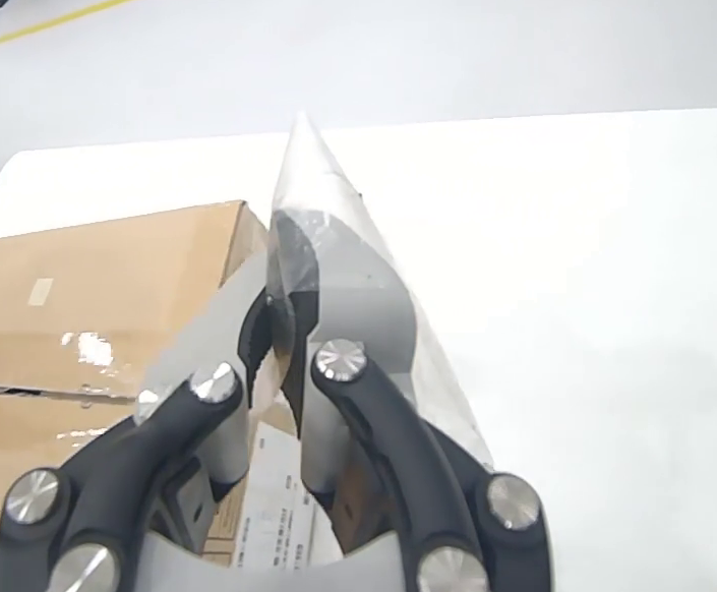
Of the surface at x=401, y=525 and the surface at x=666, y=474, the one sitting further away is the surface at x=666, y=474.
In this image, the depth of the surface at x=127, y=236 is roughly 29.7 cm.
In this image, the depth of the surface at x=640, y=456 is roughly 30.7 cm.
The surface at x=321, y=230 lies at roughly 10.5 cm from the camera.
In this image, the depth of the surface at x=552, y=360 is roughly 34.5 cm.
